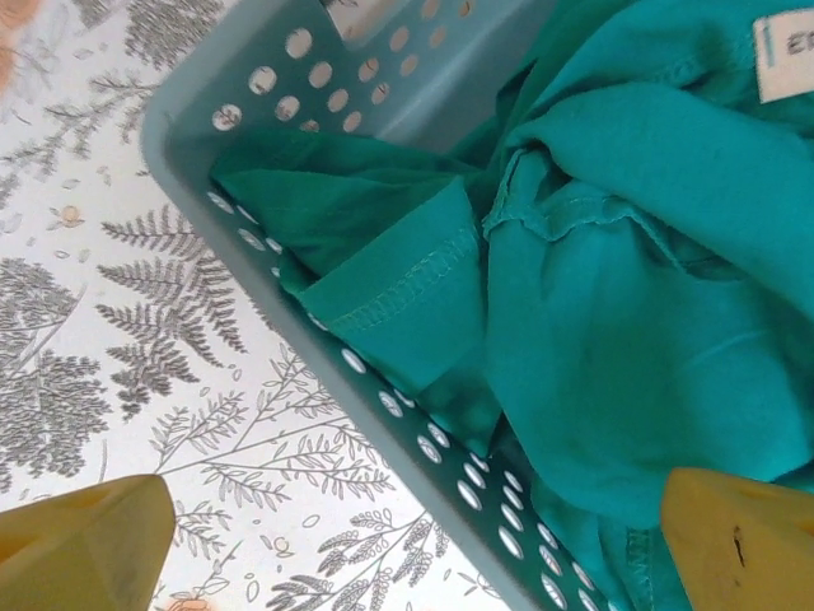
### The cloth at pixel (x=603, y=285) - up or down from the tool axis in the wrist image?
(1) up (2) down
1

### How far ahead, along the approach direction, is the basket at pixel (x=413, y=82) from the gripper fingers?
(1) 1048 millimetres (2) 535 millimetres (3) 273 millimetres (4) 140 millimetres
4

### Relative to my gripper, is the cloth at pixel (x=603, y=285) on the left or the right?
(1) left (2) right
2

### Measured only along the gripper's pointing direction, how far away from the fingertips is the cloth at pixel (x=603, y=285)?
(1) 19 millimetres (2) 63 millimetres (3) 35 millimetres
3

